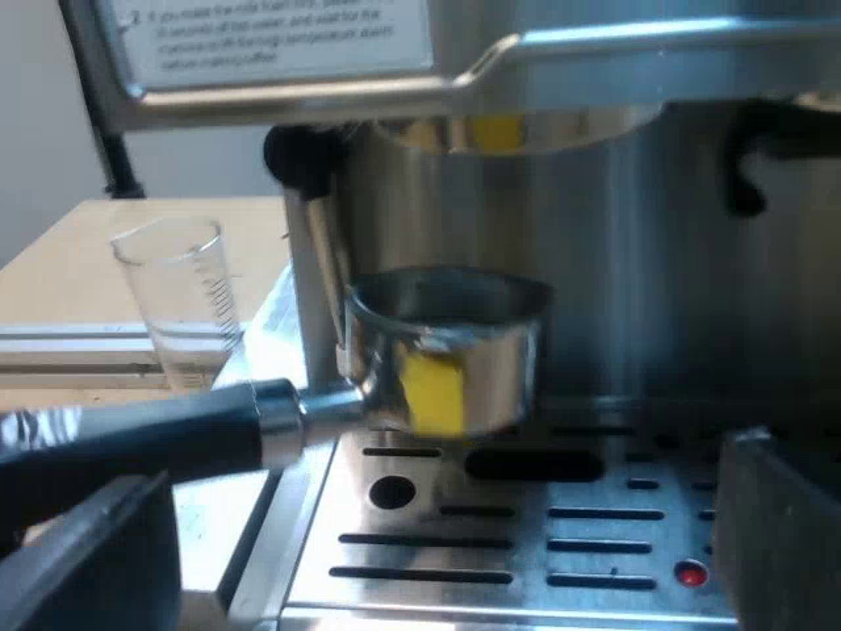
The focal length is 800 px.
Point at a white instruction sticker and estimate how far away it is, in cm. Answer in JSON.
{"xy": [179, 42], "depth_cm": 18.3}
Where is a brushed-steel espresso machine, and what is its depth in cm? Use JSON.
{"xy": [626, 161], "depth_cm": 30.2}
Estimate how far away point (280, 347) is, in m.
0.43
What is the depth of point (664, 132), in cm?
29.5
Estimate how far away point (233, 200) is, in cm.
73.4
